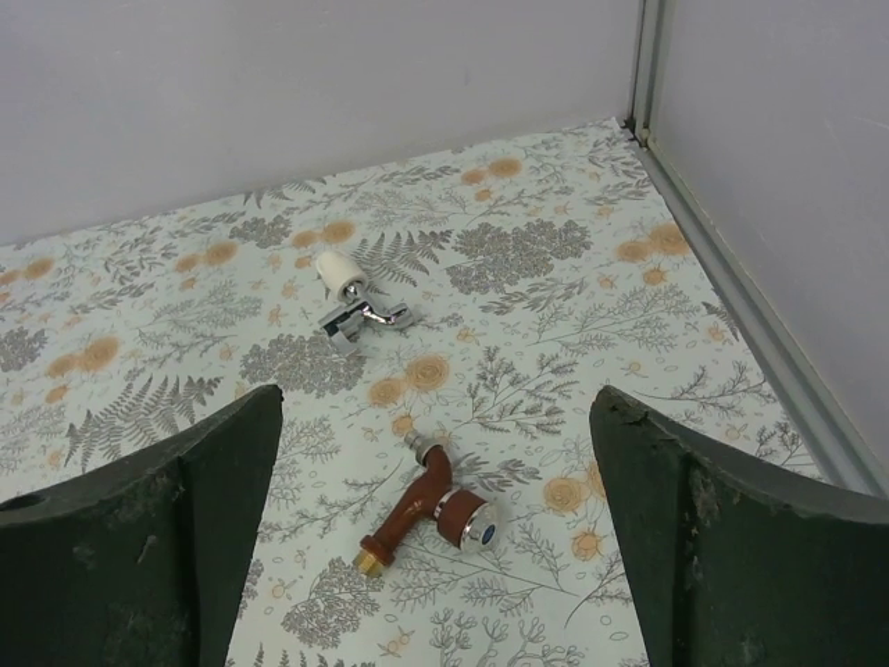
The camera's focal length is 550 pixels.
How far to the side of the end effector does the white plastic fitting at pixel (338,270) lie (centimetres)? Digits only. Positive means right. -9.6
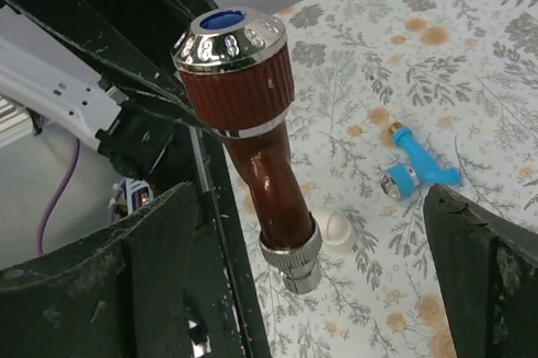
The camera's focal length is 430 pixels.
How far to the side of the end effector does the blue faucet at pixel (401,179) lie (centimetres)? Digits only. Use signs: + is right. +10.3
